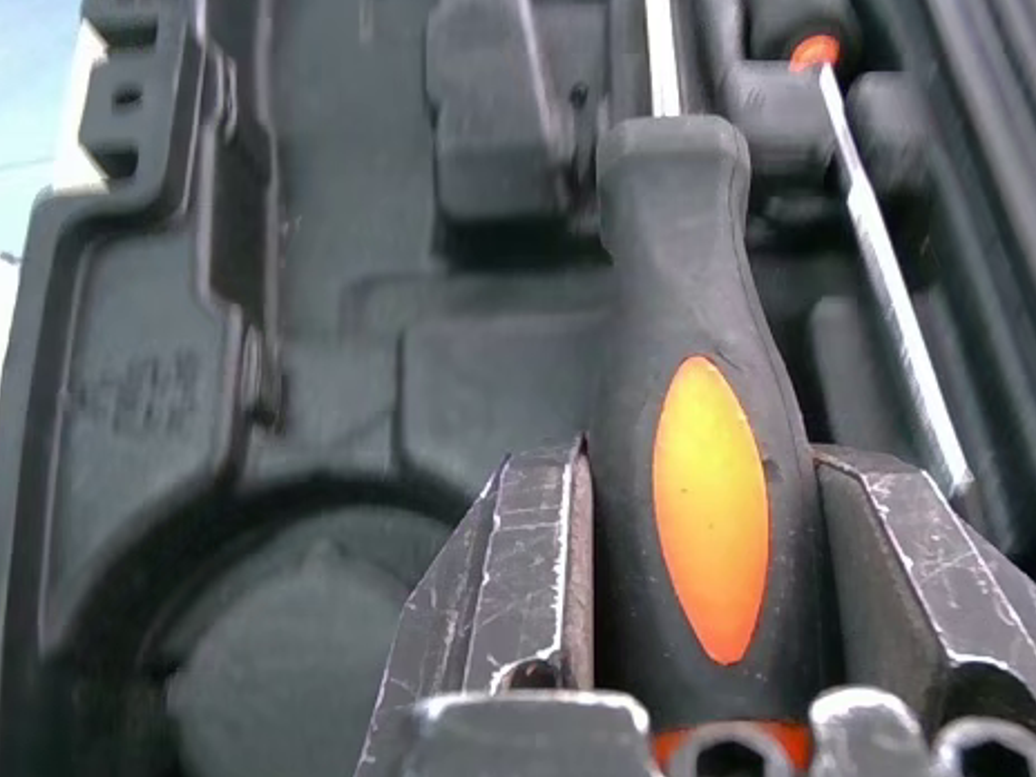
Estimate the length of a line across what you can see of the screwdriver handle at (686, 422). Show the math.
Real size ≈ 2.1 cm
Edges: (593, 427), (801, 418)
Apparent size = sqrt((801 - 593)^2 + (427 - 418)^2) = 208 px
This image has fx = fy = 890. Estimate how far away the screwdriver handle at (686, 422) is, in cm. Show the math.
Distance from the camera = focal length * real size / apparent size = 890 * 2.1 / 208 = 9.0 cm
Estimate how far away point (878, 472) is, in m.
0.085
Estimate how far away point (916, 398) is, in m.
0.126
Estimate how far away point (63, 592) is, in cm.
10.3
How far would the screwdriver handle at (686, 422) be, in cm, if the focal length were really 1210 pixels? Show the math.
Distance from the camera = focal length * real size / apparent size = 1210 * 2.1 / 208 = 12.2 cm
